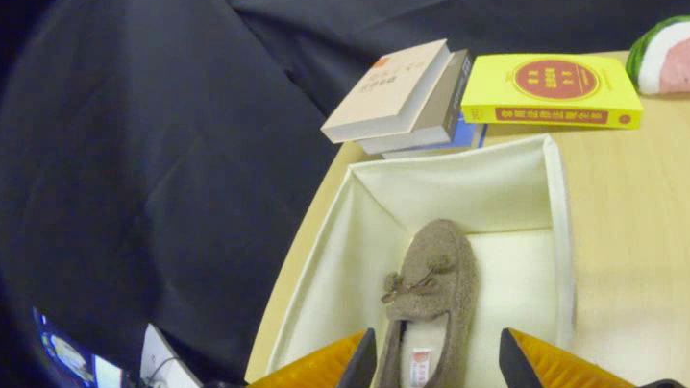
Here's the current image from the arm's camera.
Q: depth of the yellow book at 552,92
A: Around 35.2cm
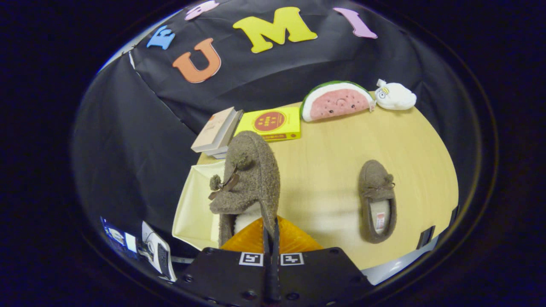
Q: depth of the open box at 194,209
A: Around 34.2cm
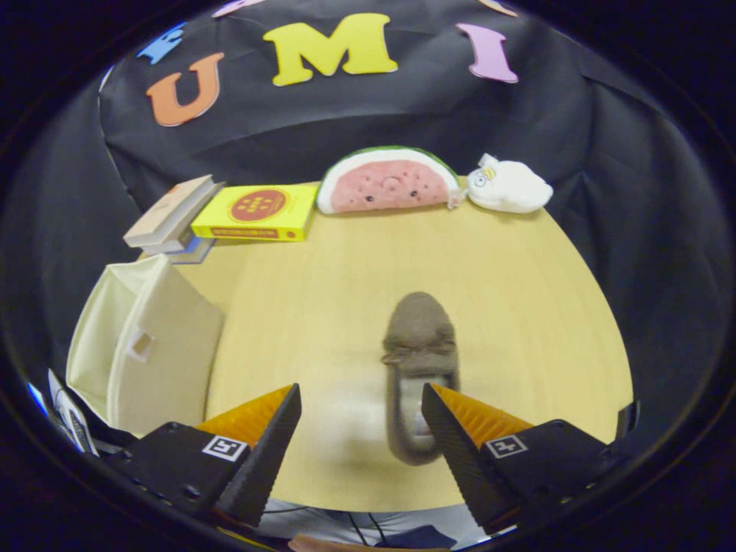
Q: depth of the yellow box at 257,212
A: Around 48.1cm
